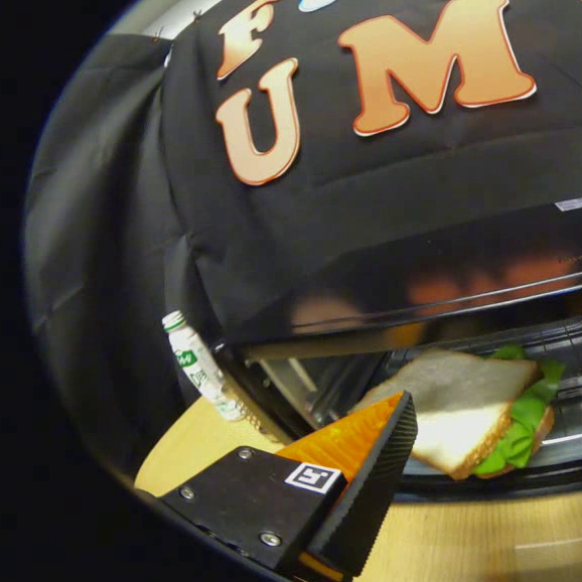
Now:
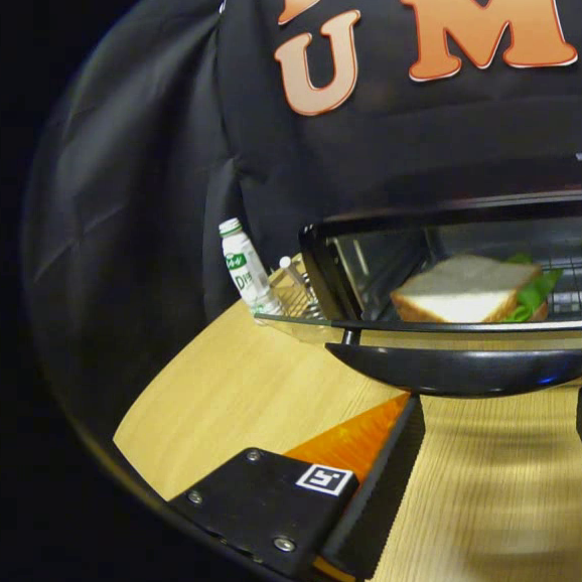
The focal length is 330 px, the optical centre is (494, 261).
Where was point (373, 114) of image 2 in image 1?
[322, 177]
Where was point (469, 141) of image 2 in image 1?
[429, 198]
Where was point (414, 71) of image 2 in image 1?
[359, 125]
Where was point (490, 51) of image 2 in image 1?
[440, 92]
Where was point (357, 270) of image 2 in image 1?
[300, 388]
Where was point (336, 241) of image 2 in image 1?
[262, 360]
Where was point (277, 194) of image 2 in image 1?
[236, 272]
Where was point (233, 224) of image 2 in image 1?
[176, 317]
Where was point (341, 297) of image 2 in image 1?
[285, 421]
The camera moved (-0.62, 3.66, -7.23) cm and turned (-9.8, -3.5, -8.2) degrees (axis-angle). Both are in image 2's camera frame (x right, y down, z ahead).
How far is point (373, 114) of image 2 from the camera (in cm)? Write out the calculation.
Match in image 1: (322, 177)
Lens distortion: too large to triangulate
Depth by eye ≈ 59.7 cm
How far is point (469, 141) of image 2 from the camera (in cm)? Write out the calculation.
Match in image 1: (429, 198)
Lens distortion: too large to triangulate
Depth by eye ≈ 60.5 cm
